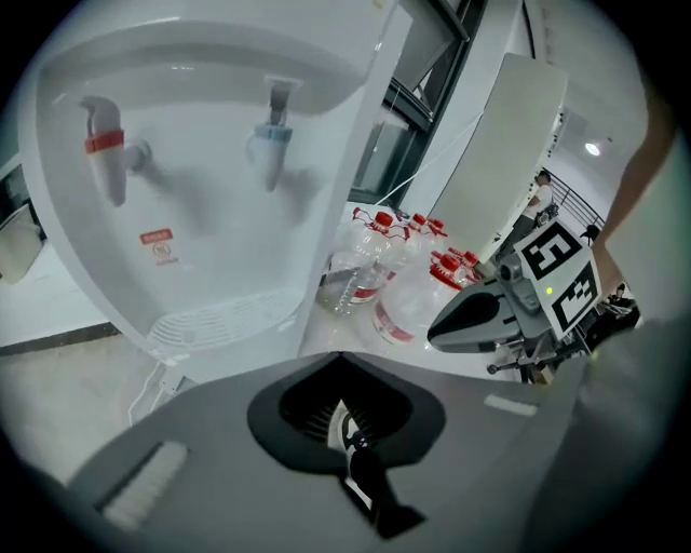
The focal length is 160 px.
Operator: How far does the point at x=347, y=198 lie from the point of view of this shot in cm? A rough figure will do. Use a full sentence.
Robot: The depth of the point at x=347, y=198 is 17 centimetres.
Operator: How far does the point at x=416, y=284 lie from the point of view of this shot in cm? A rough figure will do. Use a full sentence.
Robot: The depth of the point at x=416, y=284 is 48 centimetres.
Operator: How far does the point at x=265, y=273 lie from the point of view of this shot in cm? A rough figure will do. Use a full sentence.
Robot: The depth of the point at x=265, y=273 is 22 centimetres.
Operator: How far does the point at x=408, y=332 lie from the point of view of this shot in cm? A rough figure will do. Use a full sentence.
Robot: The depth of the point at x=408, y=332 is 53 centimetres.
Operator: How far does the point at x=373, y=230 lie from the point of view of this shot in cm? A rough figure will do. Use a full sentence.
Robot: The depth of the point at x=373, y=230 is 56 centimetres.
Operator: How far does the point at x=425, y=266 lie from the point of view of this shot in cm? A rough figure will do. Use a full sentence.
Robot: The depth of the point at x=425, y=266 is 49 centimetres.
